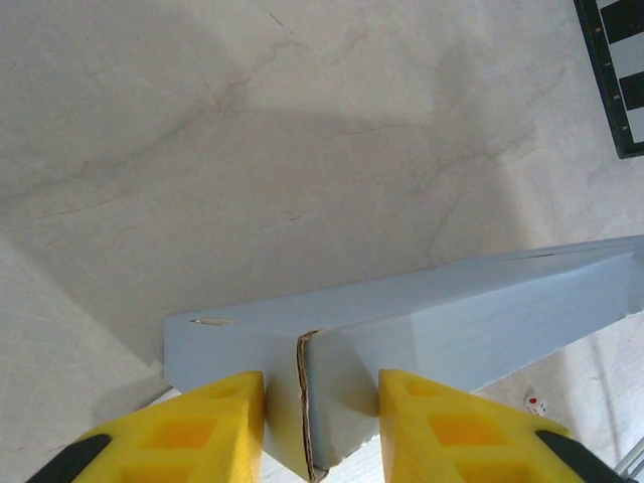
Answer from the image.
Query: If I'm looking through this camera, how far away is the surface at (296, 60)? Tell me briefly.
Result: 0.234 metres or so.
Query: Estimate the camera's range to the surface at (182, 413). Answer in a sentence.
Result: Its depth is about 0.071 metres.
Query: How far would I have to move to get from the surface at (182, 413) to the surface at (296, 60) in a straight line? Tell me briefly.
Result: 0.215 metres or so.
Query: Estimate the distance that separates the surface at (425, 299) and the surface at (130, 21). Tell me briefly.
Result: Around 0.183 metres.
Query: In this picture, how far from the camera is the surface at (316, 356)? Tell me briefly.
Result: Around 0.087 metres.
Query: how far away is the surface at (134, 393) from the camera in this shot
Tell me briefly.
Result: Somewhere near 0.181 metres.
